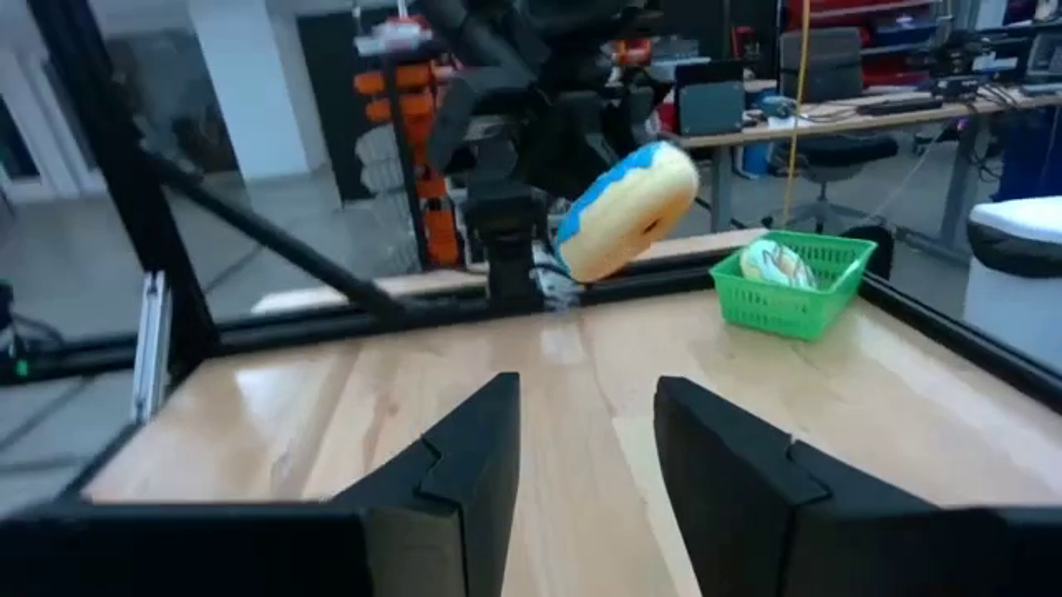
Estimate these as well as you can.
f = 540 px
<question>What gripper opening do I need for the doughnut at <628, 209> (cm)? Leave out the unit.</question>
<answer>3.9</answer>
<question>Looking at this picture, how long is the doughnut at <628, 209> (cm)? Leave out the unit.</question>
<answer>7.7</answer>
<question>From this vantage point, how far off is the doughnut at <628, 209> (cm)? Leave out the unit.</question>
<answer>24.6</answer>
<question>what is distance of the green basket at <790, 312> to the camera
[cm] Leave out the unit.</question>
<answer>48.5</answer>
